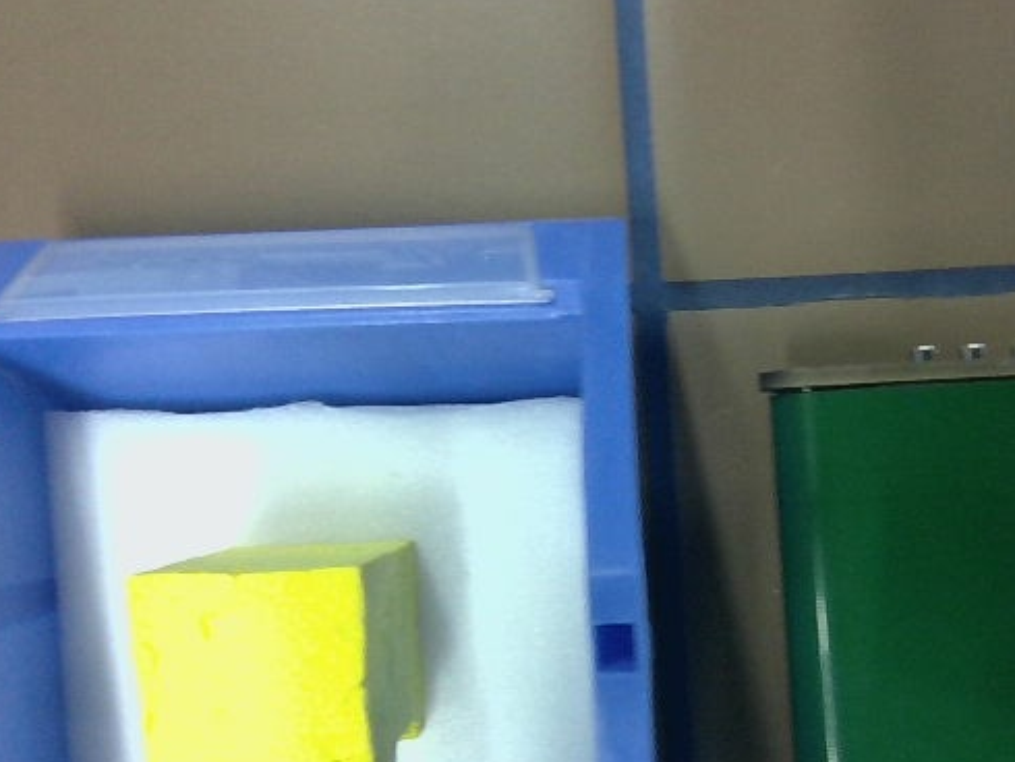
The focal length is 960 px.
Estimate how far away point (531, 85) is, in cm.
32.8
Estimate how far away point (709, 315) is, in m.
0.331
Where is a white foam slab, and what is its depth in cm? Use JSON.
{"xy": [479, 485], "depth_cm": 30.1}
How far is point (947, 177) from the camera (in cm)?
32.8
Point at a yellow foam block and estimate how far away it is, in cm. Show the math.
Pixel: (276, 653)
Edges: (139, 679), (420, 666)
Size in the image = √((420 − 139)² + (679 − 666)²) = 281 px
Real size ≈ 7.7 cm
Distance from the camera = focal length × real size / size in the image = 960 × 7.7 / 281 = 26.3 cm
